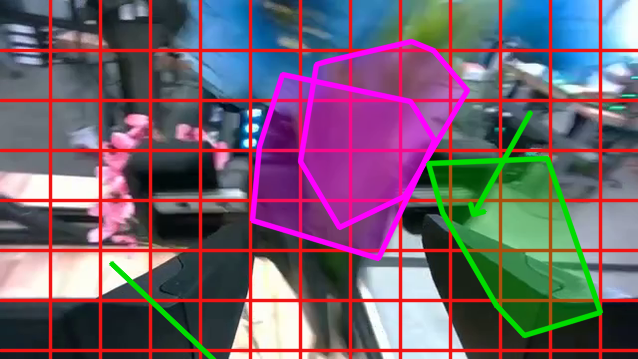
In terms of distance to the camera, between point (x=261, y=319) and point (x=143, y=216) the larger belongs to point (x=261, y=319).
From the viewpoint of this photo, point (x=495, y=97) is 127.7 inches away.
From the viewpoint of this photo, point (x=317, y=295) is 5.3 inches away.
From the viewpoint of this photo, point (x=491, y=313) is 2.9 inches away.
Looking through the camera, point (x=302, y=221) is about 5.8 inches away.
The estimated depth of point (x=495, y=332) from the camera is 2.8 inches.
